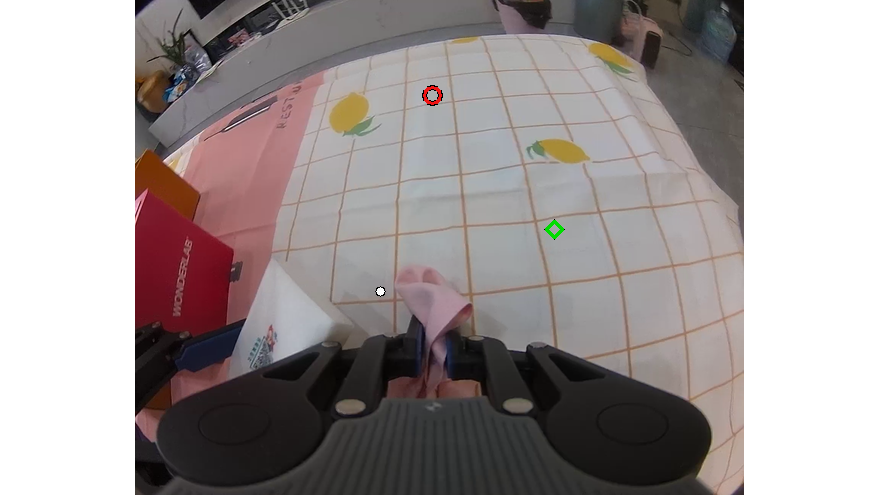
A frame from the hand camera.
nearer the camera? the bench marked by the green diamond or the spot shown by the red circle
the bench marked by the green diamond
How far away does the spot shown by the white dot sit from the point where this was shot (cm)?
17.9 cm
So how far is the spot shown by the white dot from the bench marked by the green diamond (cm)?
11.9 cm
